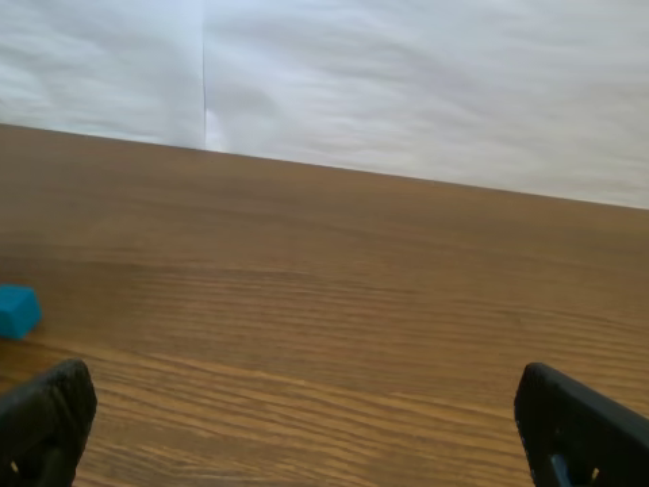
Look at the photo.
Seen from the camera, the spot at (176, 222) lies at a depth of 0.467 m.
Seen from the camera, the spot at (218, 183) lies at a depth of 0.554 m.
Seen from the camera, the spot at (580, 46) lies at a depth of 0.522 m.
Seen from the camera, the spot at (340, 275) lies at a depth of 0.420 m.
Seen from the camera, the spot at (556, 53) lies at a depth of 0.529 m.
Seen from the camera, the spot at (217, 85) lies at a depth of 0.591 m.
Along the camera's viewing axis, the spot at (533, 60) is 0.535 m out.
